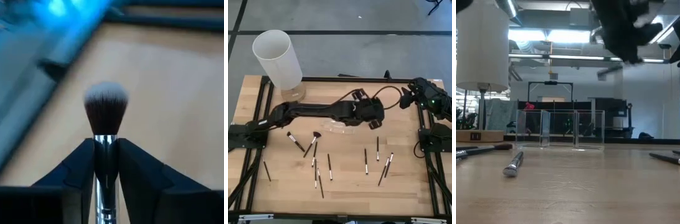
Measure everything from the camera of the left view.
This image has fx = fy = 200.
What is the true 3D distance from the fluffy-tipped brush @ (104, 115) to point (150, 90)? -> 28.8 cm.
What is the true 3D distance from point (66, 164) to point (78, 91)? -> 36.2 cm.
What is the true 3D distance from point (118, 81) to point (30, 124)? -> 20.2 cm.
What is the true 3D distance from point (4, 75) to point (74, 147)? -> 228.5 cm.
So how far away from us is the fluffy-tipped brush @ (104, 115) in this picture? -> 9.6 cm.
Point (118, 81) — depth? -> 40.4 cm.
